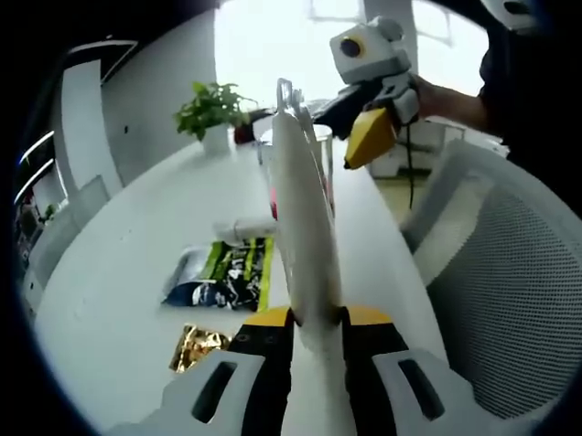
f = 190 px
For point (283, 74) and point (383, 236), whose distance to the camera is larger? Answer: That would be point (283, 74).
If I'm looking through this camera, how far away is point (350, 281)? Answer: Looks like 8.1 in.
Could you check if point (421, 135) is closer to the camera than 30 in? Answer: No
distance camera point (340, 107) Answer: Approximately 6.7 in.
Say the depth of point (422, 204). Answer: Approximately 9.2 in.
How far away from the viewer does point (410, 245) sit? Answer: It's about 10.0 in away.
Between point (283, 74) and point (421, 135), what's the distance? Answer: That's roughly 66.7 in.
